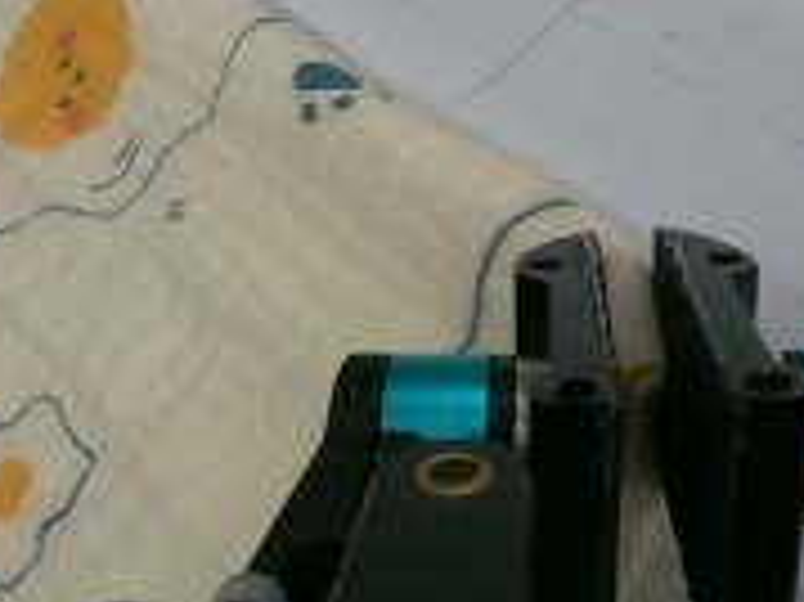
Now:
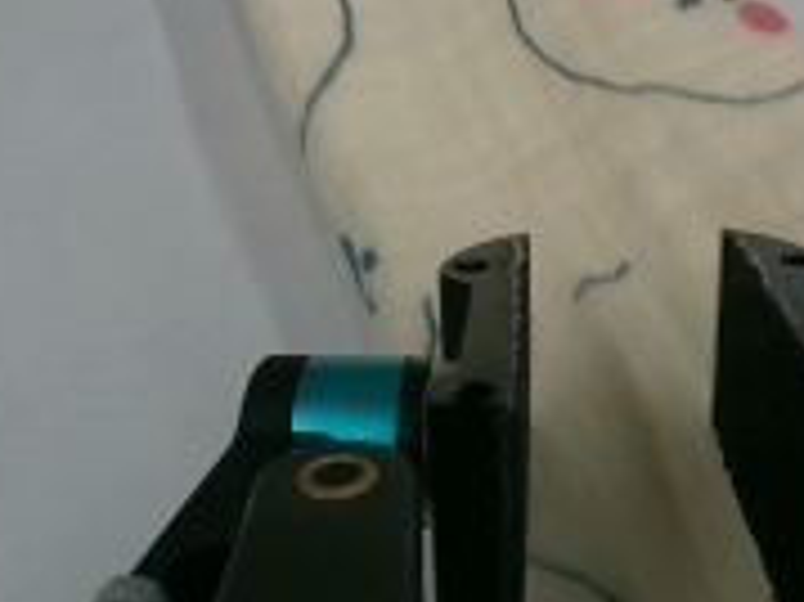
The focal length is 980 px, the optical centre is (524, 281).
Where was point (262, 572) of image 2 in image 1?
on the gripper
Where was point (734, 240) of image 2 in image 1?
on the gripper
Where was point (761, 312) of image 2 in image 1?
on the gripper
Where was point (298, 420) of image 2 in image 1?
on the gripper
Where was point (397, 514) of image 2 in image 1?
on the gripper
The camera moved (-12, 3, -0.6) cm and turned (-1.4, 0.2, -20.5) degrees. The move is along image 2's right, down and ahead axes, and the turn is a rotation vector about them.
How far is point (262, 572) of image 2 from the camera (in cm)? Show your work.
In image 1: it moves with the camera, so can't triangulate
Estimated depth ≈ 5.6 cm
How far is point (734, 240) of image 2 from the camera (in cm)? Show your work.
In image 1: it moves with the camera, so can't triangulate
Estimated depth ≈ 9.3 cm
